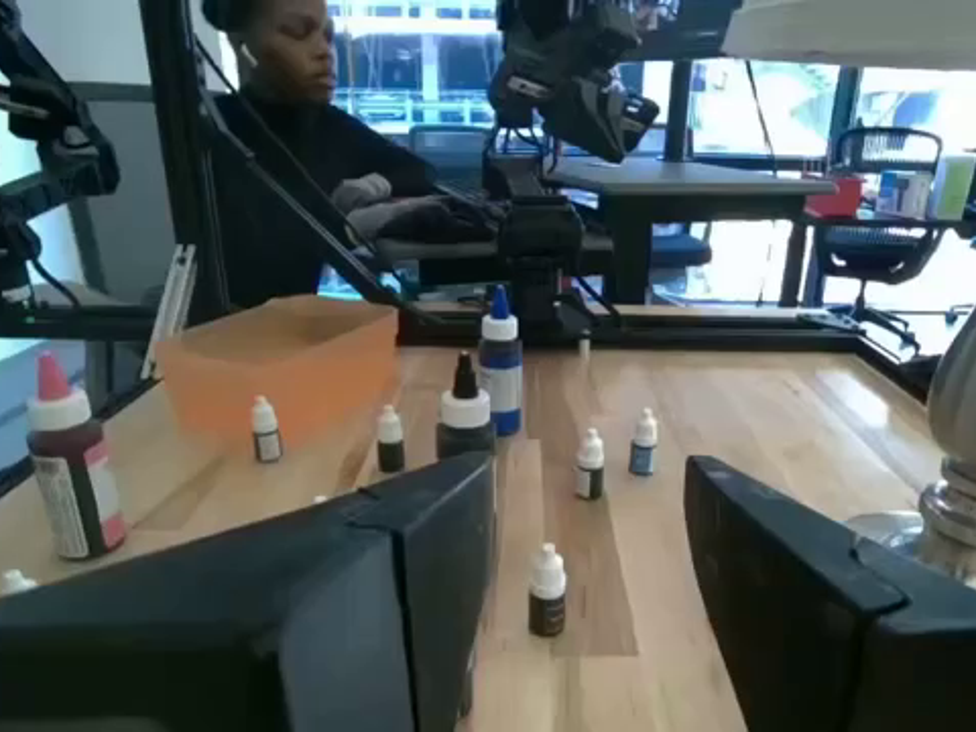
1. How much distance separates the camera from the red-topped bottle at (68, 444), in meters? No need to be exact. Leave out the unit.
0.35
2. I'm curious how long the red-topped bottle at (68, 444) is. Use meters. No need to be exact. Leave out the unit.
0.12
